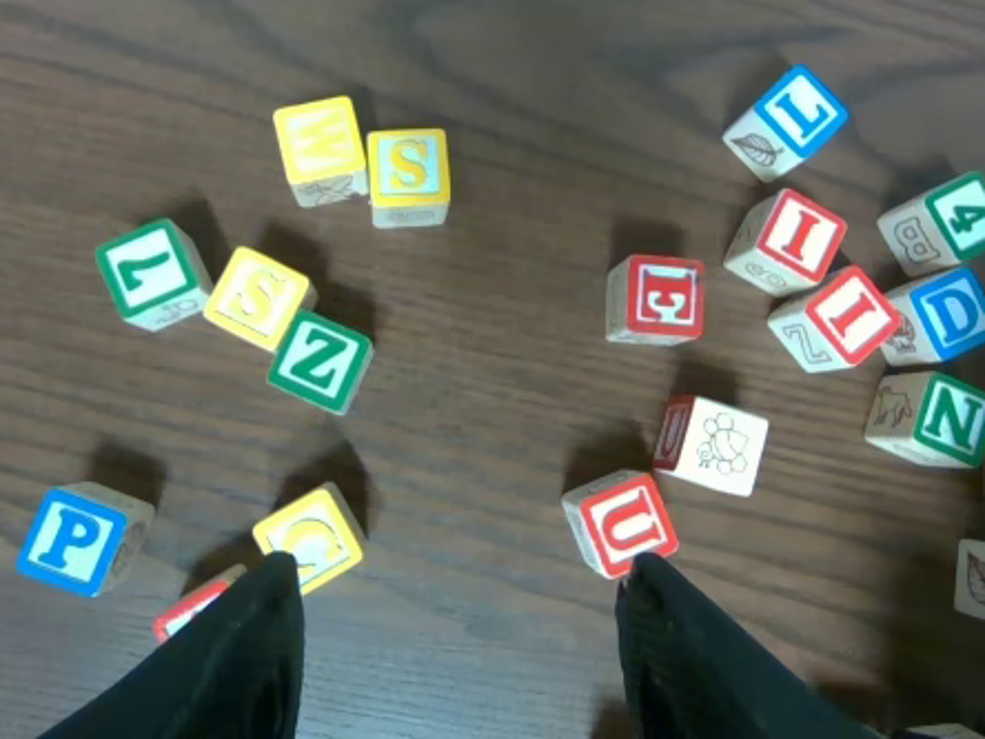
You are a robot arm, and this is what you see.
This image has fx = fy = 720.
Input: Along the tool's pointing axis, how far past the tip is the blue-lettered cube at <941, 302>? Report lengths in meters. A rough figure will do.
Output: 0.19 meters or so.
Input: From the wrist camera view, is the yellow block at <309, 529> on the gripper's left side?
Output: Yes
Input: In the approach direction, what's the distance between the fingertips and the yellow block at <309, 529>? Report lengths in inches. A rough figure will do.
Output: The yellow block at <309, 529> is 5 inches ahead.
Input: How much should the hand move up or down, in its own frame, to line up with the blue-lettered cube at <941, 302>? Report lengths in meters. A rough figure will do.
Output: Move 0.04 meters down.
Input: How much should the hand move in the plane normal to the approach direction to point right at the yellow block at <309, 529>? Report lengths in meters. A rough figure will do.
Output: You'd move 0.05 meters left and 0.10 meters down.
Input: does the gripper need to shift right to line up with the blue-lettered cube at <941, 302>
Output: Yes
